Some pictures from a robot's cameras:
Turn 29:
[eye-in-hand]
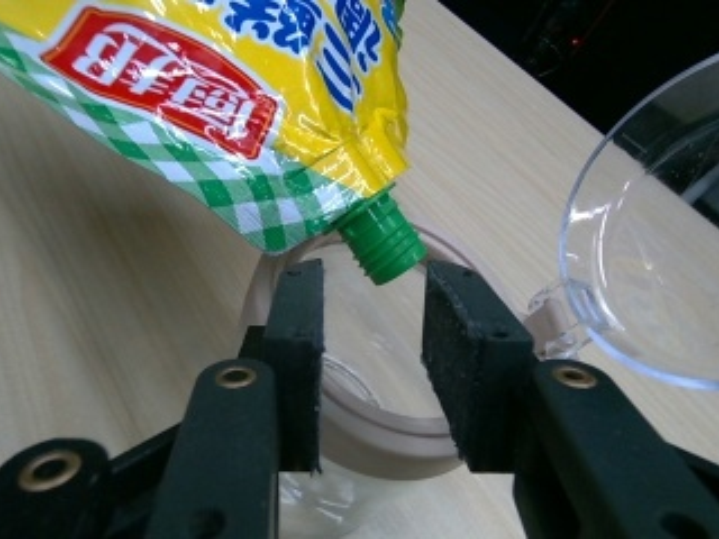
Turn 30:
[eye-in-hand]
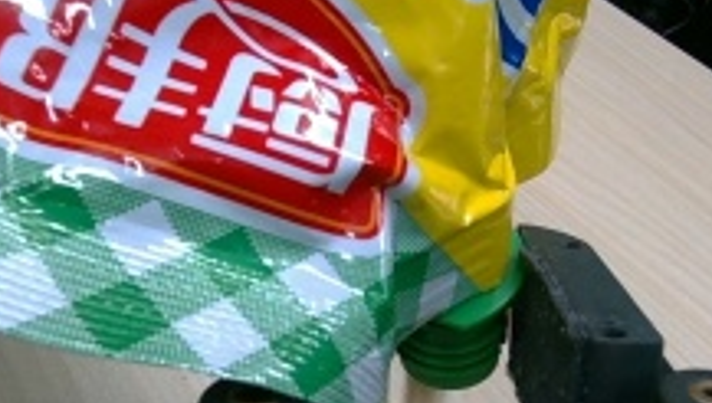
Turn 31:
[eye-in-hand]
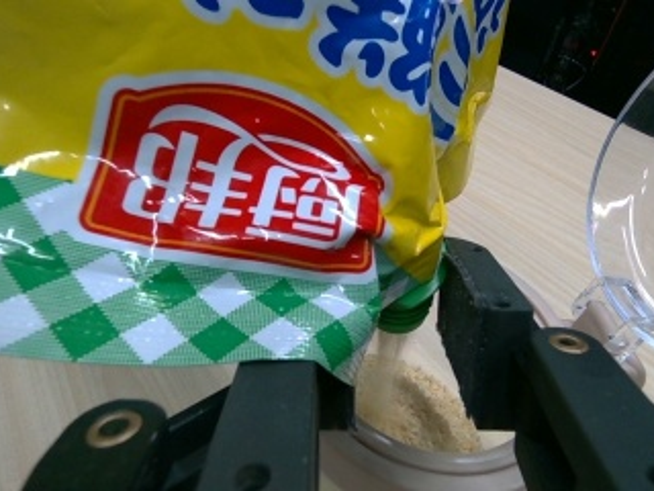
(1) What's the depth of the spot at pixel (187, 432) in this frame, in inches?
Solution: ~2.6 in
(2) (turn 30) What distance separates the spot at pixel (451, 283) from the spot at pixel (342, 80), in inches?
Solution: ~1.2 in
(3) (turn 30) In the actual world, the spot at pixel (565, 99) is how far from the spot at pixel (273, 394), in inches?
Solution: ~14.9 in
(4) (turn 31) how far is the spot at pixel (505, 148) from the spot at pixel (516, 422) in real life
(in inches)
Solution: ~14.3 in
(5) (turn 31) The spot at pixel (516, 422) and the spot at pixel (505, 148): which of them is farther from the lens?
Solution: the spot at pixel (505, 148)
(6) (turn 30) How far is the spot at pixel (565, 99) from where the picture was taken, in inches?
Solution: ~16.5 in
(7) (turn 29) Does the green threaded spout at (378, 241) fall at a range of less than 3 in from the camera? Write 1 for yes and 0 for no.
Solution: 0
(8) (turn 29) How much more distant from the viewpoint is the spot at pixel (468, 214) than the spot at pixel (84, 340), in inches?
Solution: ~6.0 in
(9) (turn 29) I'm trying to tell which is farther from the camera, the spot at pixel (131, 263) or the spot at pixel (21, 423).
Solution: the spot at pixel (131, 263)
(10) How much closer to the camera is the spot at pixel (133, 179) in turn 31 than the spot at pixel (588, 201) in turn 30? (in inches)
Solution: 10.7 in
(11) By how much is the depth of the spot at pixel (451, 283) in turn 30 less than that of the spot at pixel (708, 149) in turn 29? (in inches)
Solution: 1.7 in
